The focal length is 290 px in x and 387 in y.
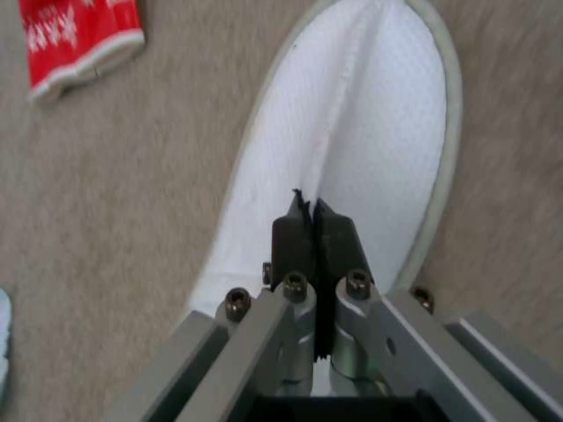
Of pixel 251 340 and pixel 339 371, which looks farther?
pixel 339 371

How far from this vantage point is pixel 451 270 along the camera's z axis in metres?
0.134

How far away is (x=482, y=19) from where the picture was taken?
0.494 feet

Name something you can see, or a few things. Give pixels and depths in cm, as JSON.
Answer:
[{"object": "red snack packet", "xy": [77, 41], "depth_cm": 27.8}]

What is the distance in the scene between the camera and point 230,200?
0.594 feet

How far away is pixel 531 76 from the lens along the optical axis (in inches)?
5.38

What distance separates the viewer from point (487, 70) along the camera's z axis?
145 millimetres

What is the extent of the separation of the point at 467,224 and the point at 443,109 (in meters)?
0.044

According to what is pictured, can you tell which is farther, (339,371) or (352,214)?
(352,214)

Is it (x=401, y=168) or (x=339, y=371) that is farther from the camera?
(x=401, y=168)

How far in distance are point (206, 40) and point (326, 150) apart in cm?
14.4

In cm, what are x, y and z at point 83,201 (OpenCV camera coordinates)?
(-17.7, -0.6, 25.2)

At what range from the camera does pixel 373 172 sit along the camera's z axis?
0.146m

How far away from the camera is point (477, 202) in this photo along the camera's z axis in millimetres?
136

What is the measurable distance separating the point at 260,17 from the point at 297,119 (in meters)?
0.091

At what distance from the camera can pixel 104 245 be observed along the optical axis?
0.230m

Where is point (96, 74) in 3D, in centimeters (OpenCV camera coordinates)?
(-18.1, -9.9, 27.5)

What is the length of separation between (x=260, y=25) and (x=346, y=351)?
186mm
